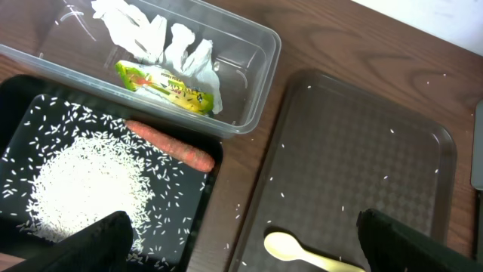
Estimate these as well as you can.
**What lateral offset separates the yellow spoon seen at [282, 245] from the gripper's fingertips in millimetres? Format: JSON Positive means right.**
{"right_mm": 53}

**Compute the lateral displacement of the dark tray seen at [358, 154] from the center of the fingertips. Answer in millimetres. Format: JSON Count right as positive.**
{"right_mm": 179}

**To center the gripper on the carrot stick seen at [197, 159], go left or right? Format: JSON**
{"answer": "left"}

**In the wrist cam view, is the yellow spoon seen at [282, 245] up or down from where the gripper points, and by how much in millimetres? Format: JSON Count up as positive.**
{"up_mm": -203}

**How much more forward travel do the fingers need to be level with the dark tray seen at [358, 154] in millimetres? Format: JSON**
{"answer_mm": 260}

